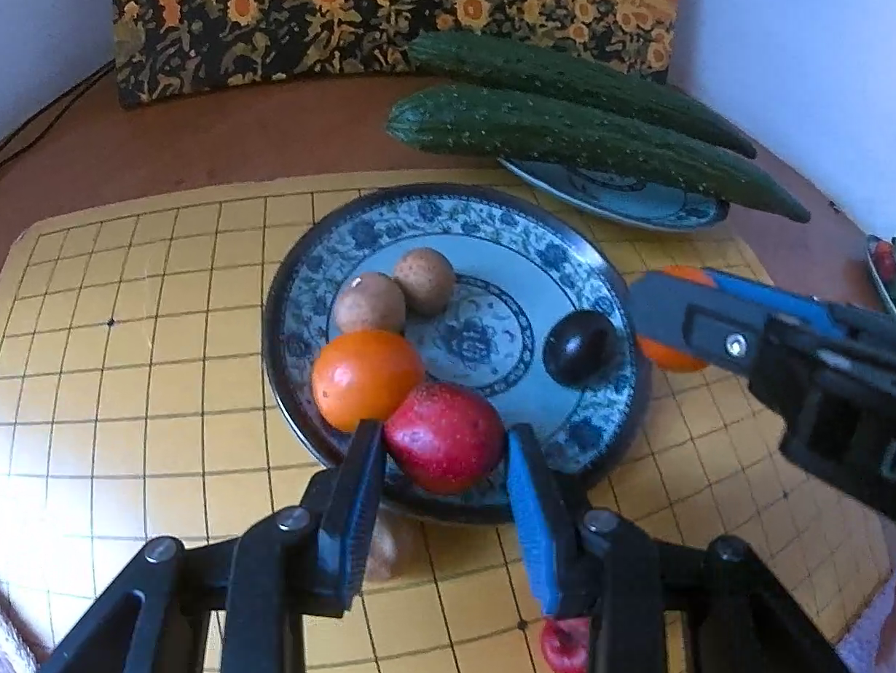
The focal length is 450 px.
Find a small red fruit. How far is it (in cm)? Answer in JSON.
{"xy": [564, 650], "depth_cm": 9.7}
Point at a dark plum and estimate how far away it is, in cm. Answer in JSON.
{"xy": [578, 336], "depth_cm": 15.2}
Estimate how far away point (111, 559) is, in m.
0.104
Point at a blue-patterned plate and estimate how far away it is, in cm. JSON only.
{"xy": [577, 252], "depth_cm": 19.9}
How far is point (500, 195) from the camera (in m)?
0.207
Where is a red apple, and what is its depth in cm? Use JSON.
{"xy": [446, 436], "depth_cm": 10.9}
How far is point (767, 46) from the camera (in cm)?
32.2
